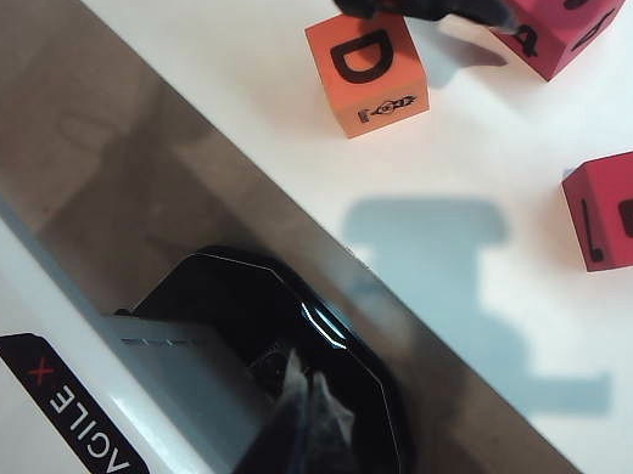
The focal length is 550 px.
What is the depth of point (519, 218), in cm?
30.7
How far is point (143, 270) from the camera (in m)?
1.16
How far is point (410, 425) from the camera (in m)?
1.03
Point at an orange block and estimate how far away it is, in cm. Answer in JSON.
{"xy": [373, 75], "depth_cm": 28.2}
